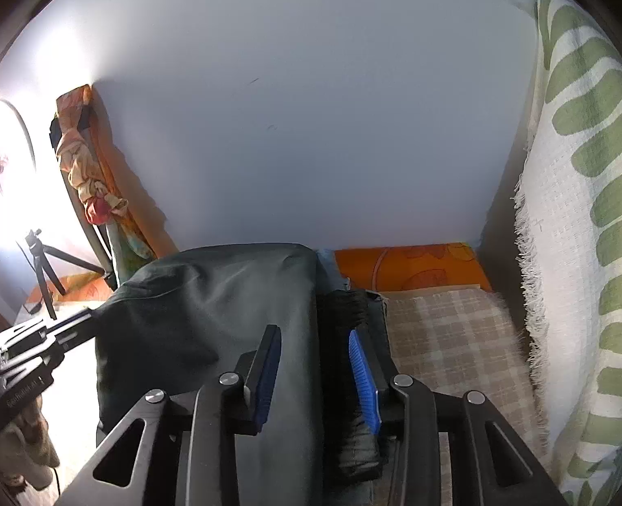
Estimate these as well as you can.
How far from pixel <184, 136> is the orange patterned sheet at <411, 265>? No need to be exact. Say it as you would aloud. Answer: thirty-three centimetres
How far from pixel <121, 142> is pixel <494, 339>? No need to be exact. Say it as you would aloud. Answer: fifty-one centimetres
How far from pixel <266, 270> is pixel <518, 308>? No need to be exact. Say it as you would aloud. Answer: thirty centimetres
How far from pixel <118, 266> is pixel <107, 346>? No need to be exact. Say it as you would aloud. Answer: thirteen centimetres
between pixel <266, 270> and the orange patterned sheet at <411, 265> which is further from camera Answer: the orange patterned sheet at <411, 265>
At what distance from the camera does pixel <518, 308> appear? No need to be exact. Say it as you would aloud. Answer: twenty-two centimetres
